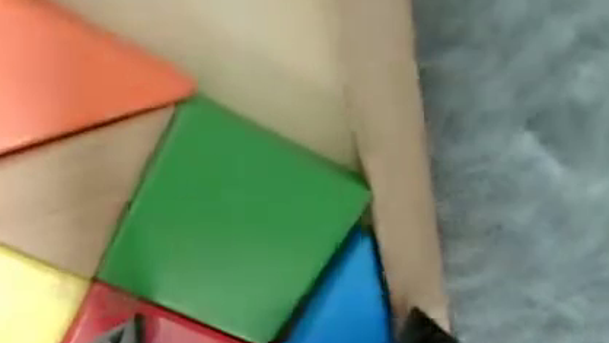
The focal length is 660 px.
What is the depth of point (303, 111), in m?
0.109
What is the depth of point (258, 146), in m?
0.106
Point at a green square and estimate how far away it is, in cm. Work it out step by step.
Location: (239, 215)
Edges: (191, 317), (281, 137)
Apparent span = sqrt((281 - 191)^2 + (317 - 137)^2) = 201 px
Actual span: about 3.7 cm
Depth = focal length * actual span / apparent span = 660 * 3.7 / 201 = 12.1 cm
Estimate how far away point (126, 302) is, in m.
0.119
